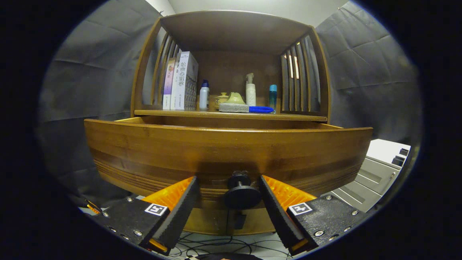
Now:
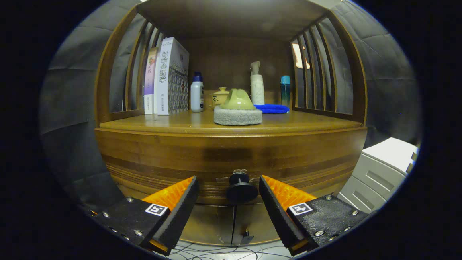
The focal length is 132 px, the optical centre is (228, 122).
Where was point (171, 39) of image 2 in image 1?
[188, 53]
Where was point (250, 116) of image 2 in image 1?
[241, 107]
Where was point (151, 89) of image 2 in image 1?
[170, 90]
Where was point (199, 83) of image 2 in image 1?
[206, 89]
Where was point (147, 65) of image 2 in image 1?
[167, 71]
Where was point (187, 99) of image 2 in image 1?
[195, 100]
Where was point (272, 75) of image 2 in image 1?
[264, 84]
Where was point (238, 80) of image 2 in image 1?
[236, 88]
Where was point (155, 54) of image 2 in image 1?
[173, 63]
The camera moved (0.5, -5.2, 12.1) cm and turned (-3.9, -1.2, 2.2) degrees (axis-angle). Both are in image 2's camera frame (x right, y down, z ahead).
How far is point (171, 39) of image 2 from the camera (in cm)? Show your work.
Same point in image 1: (188, 53)
Lens distortion: too large to triangulate
Depth by eye ≈ 26.8 cm
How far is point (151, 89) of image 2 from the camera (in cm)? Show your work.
Same point in image 1: (170, 90)
Lens distortion: too large to triangulate
Depth by eye ≈ 32.3 cm
